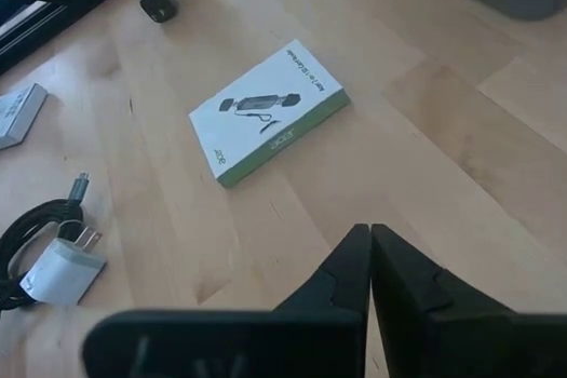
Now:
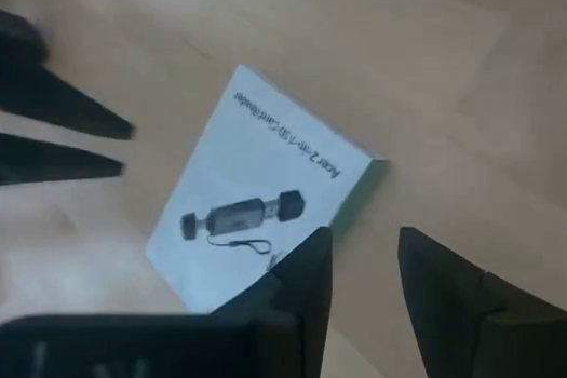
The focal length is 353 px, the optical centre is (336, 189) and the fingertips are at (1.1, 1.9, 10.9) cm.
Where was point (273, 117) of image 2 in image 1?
[302, 62]
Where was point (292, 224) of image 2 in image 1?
[288, 108]
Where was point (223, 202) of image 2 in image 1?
[254, 95]
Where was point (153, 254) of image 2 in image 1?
[195, 116]
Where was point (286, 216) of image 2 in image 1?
[286, 104]
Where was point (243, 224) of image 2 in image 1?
[260, 106]
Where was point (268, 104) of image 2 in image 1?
[302, 56]
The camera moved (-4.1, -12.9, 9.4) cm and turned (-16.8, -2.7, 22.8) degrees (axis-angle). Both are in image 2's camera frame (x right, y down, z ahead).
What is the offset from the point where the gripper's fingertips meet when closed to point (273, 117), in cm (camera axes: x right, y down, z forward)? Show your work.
In image 1: (302, 62)
Lens distortion: small
Without the rotation = (302, 62) rotated by (16.8, 2.7, -22.8) degrees = (238, -43)
Parallax in y = -43 - 117 = -160 px
Pixels from centre = -43 - 189 = -232 px
Depth = (focal length * move down - pixels from centre * move ahead) / parallax = (353 * (-12.9) - (-232) * 9.4) / (-160) = (-4553.7 - (-2180.8)) / (-160) = -2372.9 / (-160) = 14.8 cm
Right of the camera = (x - centre x) * depth / focal length = (273 - 336) * 14.8 / 353 = -2.6 cm
Down from the camera = (y - centre y) * depth / focal length = (117 - 189) * 14.8 / 353 = -3.0 cm
Offset = (right, down, depth) - fingertips = (-2.6, -3.0, 14.8) - (1.1, 1.9, 10.9) = (-3.7, -4.9, 3.9) cm
If I closed now, would that point be between the fingertips? no
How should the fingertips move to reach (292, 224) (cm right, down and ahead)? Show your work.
In image 1: (288, 108)
Lens distortion: small
Without the rotation = (288, 108) rotated by (16.8, 2.7, -22.8) degrees = (248, 17)
Parallax in y = 17 - 224 = -207 px
Pixels from centre = 17 - 189 = -172 px
Depth = (focal length * move down - pixels from centre * move ahead) / parallax = (353 * (-12.9) - (-172) * 9.4) / (-207) = (-4553.7 - (-1616.8)) / (-207) = -2936.9 / (-207) = 14.2 cm
Right of the camera = (x - centre x) * depth / focal length = (292 - 336) * 14.2 / 353 = -1.8 cm
Down from the camera = (y - centre y) * depth / focal length = (224 - 189) * 14.2 / 353 = 1.4 cm
Offset = (right, down, depth) - fingertips = (-1.8, 1.4, 14.2) - (1.1, 1.9, 10.9) = (-2.9, -0.5, 3.3) cm
If I closed now, would that point be between the fingertips? no
